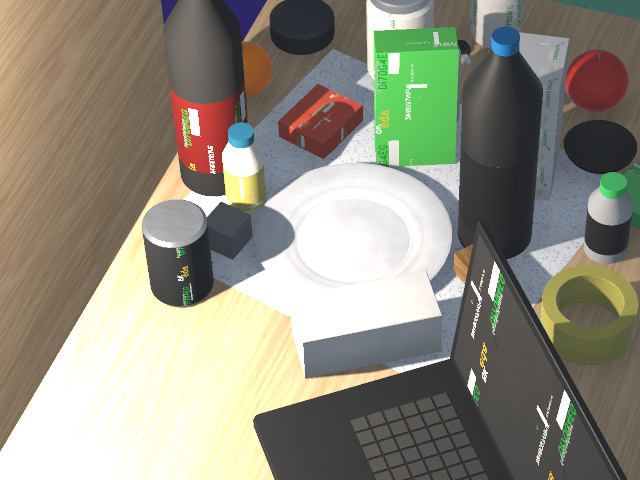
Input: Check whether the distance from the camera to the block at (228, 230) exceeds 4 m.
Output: nope
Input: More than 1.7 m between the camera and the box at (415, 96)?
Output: yep
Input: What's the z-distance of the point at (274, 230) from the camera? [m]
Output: 2.23 m
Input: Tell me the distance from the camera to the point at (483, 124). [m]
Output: 2.05 m
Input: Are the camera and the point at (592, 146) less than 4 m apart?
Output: yep
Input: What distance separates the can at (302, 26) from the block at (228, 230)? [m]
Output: 0.37 m
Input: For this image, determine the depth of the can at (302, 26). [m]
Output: 2.44 m
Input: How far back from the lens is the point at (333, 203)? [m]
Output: 2.27 m
